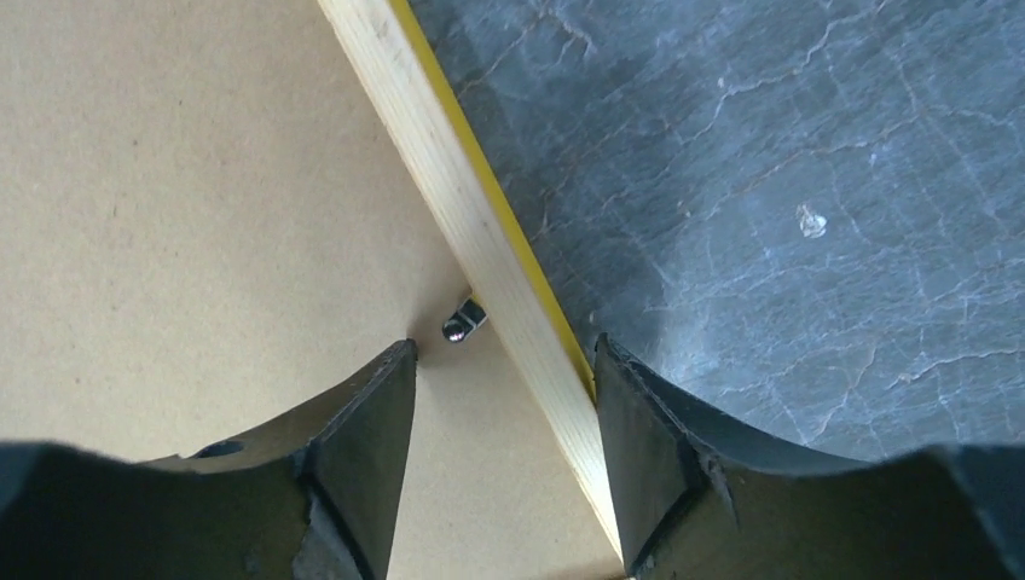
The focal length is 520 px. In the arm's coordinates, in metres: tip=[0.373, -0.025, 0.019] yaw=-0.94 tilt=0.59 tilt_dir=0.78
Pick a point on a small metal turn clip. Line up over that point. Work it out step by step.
Small metal turn clip: pixel (462, 320)
Where the gripper would land: (504, 350)
Gap right in the image ~ -0.013 m
Gap up in the image ~ 0.007 m
Image right, in the arm's axes = (cos(yaw), sin(yaw)) = (cos(-0.94), sin(-0.94)) = (0.590, -0.808)
Image up, in the arm's axes = (-sin(yaw), cos(yaw)) = (0.808, 0.590)
Move = gap right * image right + gap up * image up = -0.013 * (0.590, -0.808) + 0.007 * (0.808, 0.590) = (-0.002, 0.015) m
New position = tip + move = (0.373, -0.025) + (-0.002, 0.015) = (0.371, -0.010) m
Distance to move = sqrt((-0.002)**2 + 0.015**2) = 0.015 m
Lined up before the move (within 0.02 m)? 0.015 < 0.02, so yes
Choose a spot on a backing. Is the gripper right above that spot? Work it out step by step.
Backing: pixel (181, 181)
Where the gripper would land: (504, 350)
Gap right in the image ~ -0.096 m
Gap up in the image ~ 0.047 m
Image right, in the arm's axes = (cos(yaw), sin(yaw)) = (cos(-0.94), sin(-0.94)) = (0.590, -0.808)
Image up, in the arm's axes = (-sin(yaw), cos(yaw)) = (0.808, 0.590)
Move = gap right * image right + gap up * image up = -0.096 * (0.590, -0.808) + 0.047 * (0.808, 0.590) = (-0.019, 0.105) m
New position = tip + move = (0.373, -0.025) + (-0.019, 0.105) = (0.354, 0.080) m
Distance to move = sqrt((-0.019)**2 + 0.105**2) = 0.107 m
Lined up (within 0.02 m)? 0.107 >= 0.02, so no
